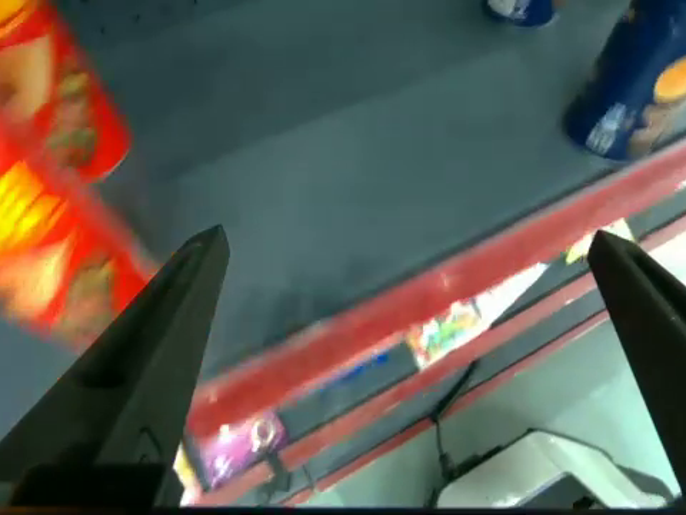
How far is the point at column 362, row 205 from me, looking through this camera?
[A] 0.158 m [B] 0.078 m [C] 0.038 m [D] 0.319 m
D
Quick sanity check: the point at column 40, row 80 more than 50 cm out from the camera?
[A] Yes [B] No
B
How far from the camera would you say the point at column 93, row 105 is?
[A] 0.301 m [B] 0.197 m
A
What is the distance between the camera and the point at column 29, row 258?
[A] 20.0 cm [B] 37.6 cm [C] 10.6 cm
A
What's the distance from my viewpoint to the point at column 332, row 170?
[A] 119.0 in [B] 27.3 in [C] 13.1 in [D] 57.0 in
C
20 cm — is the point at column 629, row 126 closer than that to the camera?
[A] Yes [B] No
B
